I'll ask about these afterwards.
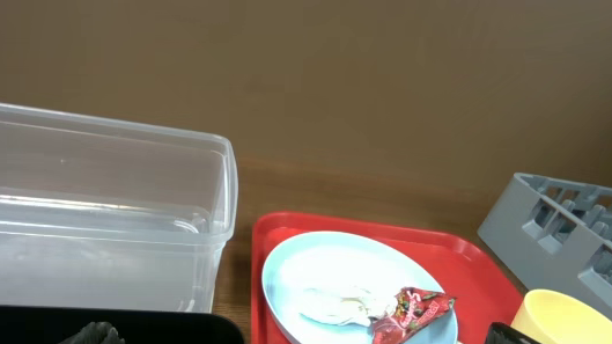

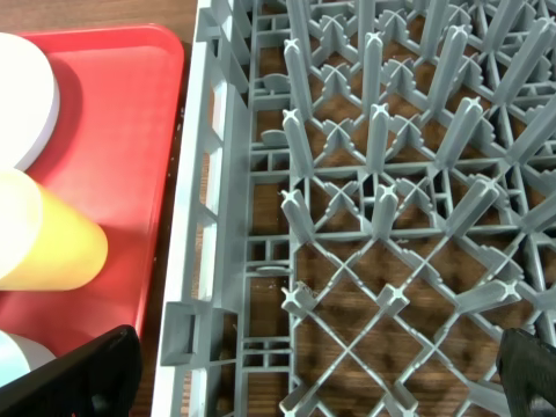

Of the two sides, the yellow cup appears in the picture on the left.
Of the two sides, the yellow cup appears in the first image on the right.
